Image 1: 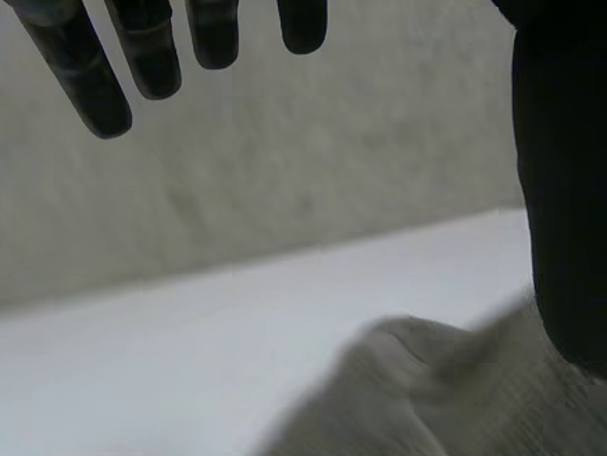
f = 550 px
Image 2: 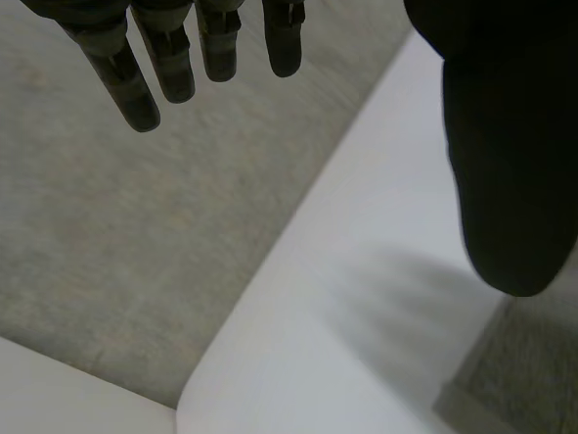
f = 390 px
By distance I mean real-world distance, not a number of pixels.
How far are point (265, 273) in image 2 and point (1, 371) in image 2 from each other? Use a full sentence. The distance of point (265, 273) in image 2 from point (1, 371) in image 2 is about 353 mm.
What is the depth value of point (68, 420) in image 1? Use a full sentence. The picture puts point (68, 420) in image 1 at a depth of 453 mm.
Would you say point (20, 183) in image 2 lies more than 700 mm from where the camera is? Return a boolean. False
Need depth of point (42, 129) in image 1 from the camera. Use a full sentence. The distance from the camera to point (42, 129) in image 1 comes out to 662 mm.
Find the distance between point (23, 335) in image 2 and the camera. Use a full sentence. As far as I can tell, point (23, 335) in image 2 is 538 mm from the camera.
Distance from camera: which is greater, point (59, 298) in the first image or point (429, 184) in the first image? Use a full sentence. Seen from the camera, of point (59, 298) in the first image and point (429, 184) in the first image the further one is point (429, 184) in the first image.
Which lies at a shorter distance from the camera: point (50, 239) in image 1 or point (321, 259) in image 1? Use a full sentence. Of point (50, 239) in image 1 and point (321, 259) in image 1, nearest the camera position is point (50, 239) in image 1.
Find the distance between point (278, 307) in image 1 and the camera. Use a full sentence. Relative to the camera, point (278, 307) in image 1 sits at a depth of 647 mm.
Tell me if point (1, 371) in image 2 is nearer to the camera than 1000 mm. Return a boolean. True
